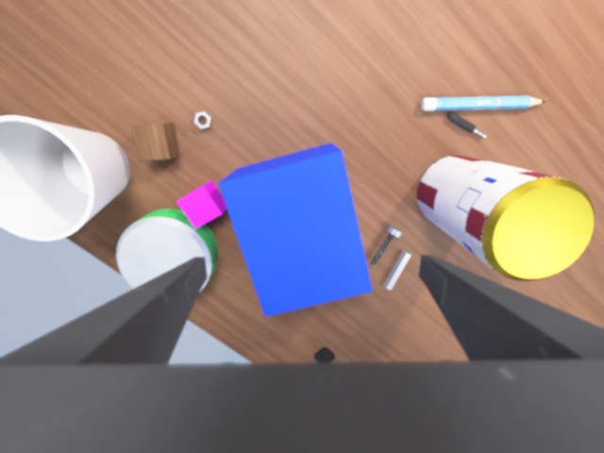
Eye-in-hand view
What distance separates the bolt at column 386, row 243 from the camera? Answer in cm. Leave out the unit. 31.1
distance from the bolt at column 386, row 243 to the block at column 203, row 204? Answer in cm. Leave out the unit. 17.4
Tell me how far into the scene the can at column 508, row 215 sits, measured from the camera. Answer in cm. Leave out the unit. 18.5
